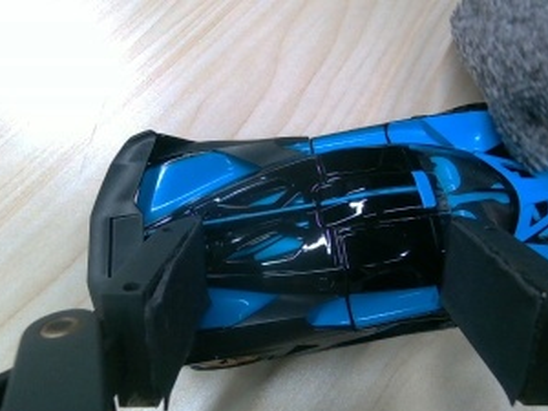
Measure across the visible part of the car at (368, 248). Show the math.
True span: about 6.1 cm
Edge pixels: (349, 132), (384, 337)
Apparent span = sqrt((384 - 349)^2 + (337 - 132)^2) = 208 px
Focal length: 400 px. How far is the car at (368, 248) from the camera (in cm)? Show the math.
Depth = focal length * true span / apparent span = 400 * 6.1 / 208 = 11.7 cm
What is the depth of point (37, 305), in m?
0.131
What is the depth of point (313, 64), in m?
0.176
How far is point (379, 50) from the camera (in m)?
0.179
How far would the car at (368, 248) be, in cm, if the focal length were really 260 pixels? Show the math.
Depth = focal length * true span / apparent span = 260 * 6.1 / 208 = 7.6 cm
